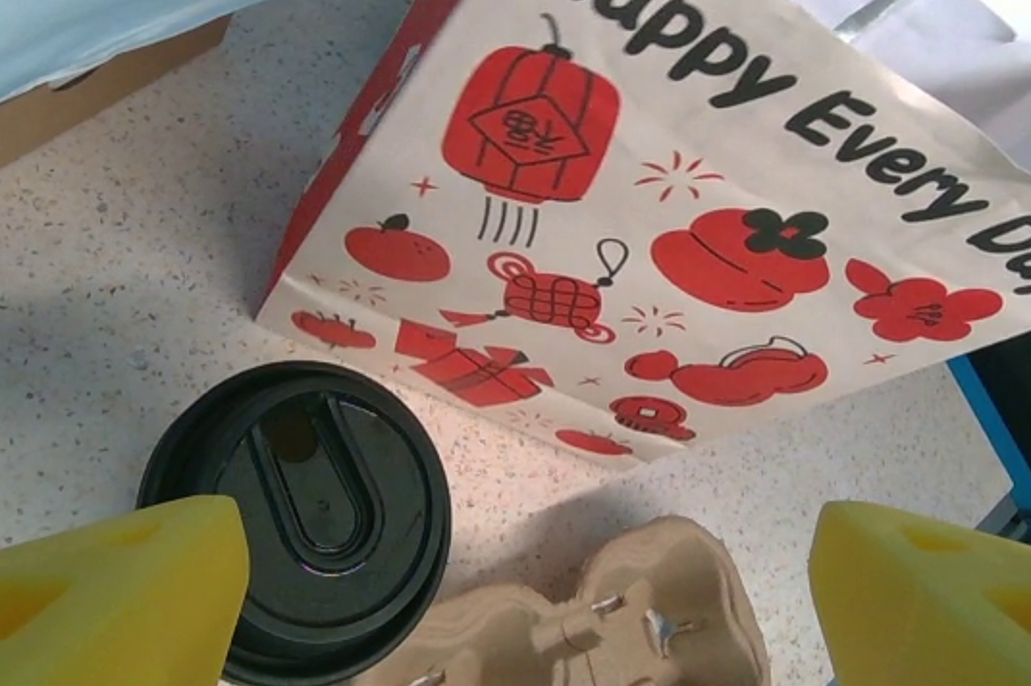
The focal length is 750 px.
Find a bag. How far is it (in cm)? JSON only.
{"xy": [710, 185], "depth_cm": 20.9}
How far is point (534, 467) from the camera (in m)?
0.389
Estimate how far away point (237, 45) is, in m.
0.403
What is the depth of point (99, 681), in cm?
6.4
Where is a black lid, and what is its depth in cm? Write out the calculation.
Position in the image: (297, 511)
Opposite edges: (235, 375), (378, 661)
Apparent size = √((378 - 235)² + (661 - 375)²) = 320 px
Actual size ≈ 8.8 cm
Depth = focal length × actual size / apparent size = 750 × 8.8 / 320 = 20.6 cm
